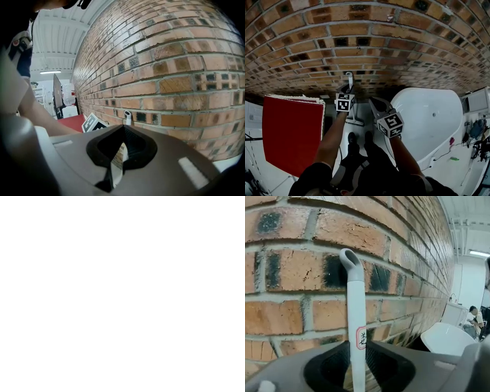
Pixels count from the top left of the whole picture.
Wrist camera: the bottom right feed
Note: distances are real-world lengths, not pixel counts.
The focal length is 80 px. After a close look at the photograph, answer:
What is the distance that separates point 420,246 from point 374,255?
191mm

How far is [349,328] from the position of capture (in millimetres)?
94

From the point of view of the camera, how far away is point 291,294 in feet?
0.224

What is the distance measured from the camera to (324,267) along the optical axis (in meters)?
0.086

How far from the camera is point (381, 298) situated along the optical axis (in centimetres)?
15.3

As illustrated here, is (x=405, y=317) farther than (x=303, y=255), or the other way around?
(x=405, y=317)

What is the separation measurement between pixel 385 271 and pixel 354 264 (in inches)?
2.58

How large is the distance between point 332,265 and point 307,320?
3.12 inches

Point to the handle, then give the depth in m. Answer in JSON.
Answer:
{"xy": [356, 307], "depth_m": 0.096}

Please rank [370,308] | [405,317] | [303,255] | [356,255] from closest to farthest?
[303,255]
[356,255]
[370,308]
[405,317]

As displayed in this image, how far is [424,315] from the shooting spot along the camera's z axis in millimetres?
375

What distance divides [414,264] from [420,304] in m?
0.169

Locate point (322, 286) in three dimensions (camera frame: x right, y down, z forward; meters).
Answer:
(-0.055, -0.010, 0.089)

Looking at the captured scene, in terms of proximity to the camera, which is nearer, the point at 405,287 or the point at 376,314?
the point at 376,314

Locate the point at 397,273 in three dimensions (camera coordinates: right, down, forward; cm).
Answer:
(6.4, -4.3, 16.6)

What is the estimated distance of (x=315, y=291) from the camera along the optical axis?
0.278 ft

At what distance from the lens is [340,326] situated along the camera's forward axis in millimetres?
113

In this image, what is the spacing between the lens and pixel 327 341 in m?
0.104
